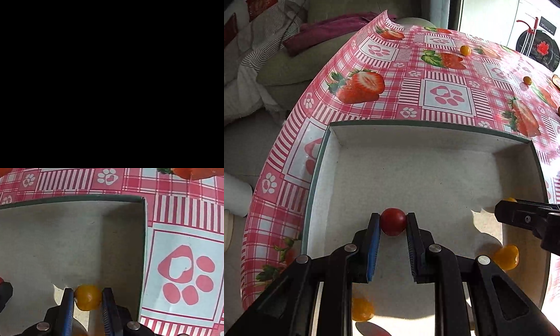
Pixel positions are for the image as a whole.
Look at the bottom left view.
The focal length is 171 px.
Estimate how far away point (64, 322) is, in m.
0.079
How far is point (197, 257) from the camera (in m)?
0.109
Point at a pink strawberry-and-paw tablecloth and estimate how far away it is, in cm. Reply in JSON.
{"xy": [188, 239], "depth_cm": 11.3}
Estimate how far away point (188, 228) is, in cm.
11.4
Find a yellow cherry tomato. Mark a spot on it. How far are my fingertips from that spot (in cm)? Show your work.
Where the fingertips would meet: at (88, 298), depth ≈ 12.9 cm
Yellow cherry tomato: at (87, 298), depth ≈ 11.4 cm
Ahead = object depth − fingertip depth = 11.4 − 12.9 = -1.5 cm
Right of the fingertips ≈ 0.0 cm
Down from the fingertips ≈ -0.4 cm
Straight-line distance = √(ahead² + right² + down²) = √((-1.5)² + 0.0² + (-0.4)²) = 1.6 cm
